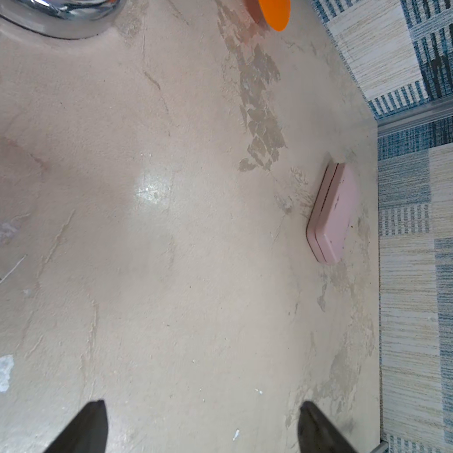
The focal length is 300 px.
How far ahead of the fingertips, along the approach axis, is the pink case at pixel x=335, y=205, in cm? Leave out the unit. 35.4
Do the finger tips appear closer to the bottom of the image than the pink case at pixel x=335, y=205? yes
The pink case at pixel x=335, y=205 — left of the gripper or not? no
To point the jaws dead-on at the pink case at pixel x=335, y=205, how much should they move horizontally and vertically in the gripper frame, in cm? right by 19.6; down by 5.3
